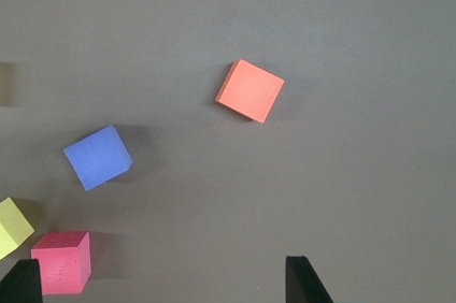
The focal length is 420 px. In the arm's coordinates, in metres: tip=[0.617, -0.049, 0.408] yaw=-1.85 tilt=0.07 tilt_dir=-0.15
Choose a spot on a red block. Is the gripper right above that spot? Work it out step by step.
Red block: pixel (61, 263)
Going straight down, the gripper lands at: (183, 143)
Offset right in the picture ≈ -0.155 m
Offset up in the picture ≈ -0.146 m
Picture right, in the arm's axes = (cos(yaw), sin(yaw)) = (cos(-1.85), sin(-1.85)) = (-0.276, -0.961)
Picture up, in the arm's axes = (-sin(yaw), cos(yaw)) = (0.961, -0.276)
Move = offset right * picture right + offset up * picture up = -0.155 * (-0.276, -0.961) + (-0.146) * (0.961, -0.276) = (-0.098, 0.189) m
Target = tip + move = (0.617, -0.049) + (-0.098, 0.189) = (0.519, 0.140) m
Distance to move = sqrt((-0.098)^2 + 0.189^2) = 0.213 m
Lined up (within 0.02 m)? 0.213 >= 0.02, so no
